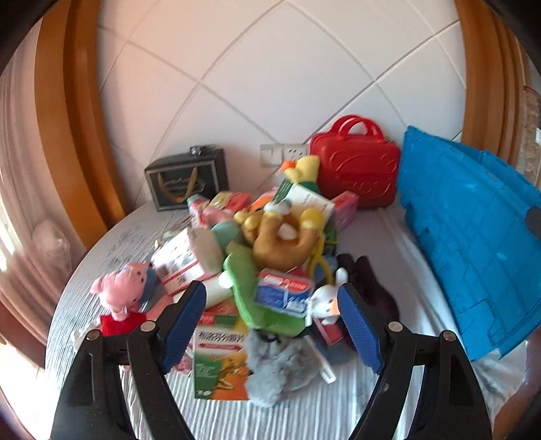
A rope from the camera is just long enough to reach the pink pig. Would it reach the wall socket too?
no
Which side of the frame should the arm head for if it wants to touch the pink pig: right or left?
left
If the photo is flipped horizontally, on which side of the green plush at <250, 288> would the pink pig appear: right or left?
right
